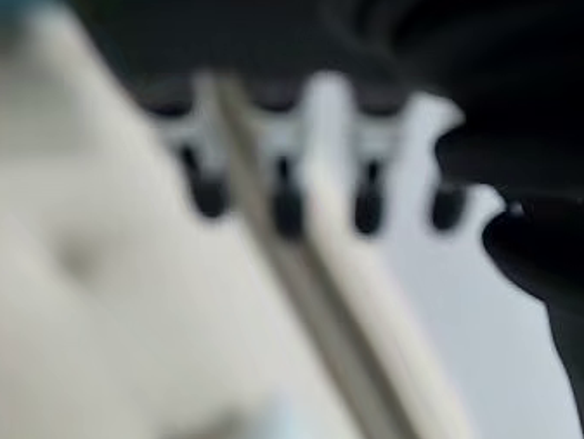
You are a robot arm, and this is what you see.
**Question:** How far away does the spot at pixel (x=139, y=7) sit from the point where this was shot?
a: 5.0 inches b: 2.5 inches c: 3.5 inches
**Answer:** c

**Question:** How far is the spot at pixel (x=576, y=2) from where the picture was taken?
a: 0.5 inches b: 0.8 inches c: 2.4 inches d: 1.4 inches
**Answer:** c

**Question:** Has the spot at pixel (x=555, y=205) got more than 4 inches of space between it and the camera?
a: No b: Yes
**Answer:** a

